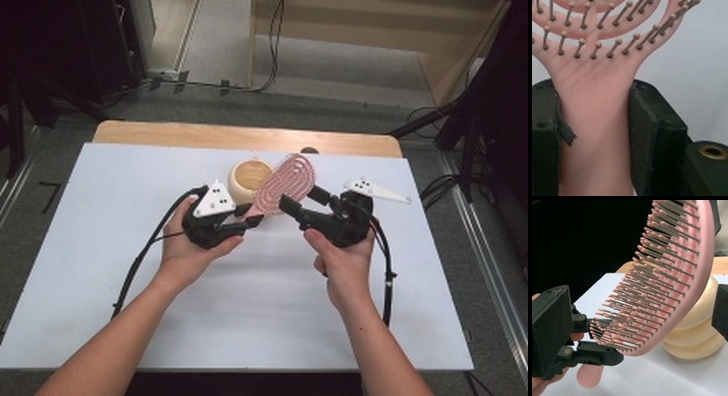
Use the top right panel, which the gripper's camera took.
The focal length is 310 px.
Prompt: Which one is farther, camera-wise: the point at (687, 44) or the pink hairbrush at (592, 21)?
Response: point at (687, 44)

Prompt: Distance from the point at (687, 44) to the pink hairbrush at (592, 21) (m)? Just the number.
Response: 0.282

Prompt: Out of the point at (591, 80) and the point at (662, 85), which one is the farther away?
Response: point at (662, 85)

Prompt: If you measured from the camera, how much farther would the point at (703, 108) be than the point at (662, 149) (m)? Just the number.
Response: 0.219

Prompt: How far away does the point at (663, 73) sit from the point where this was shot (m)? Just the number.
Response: 0.321

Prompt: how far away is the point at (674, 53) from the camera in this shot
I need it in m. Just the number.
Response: 0.346

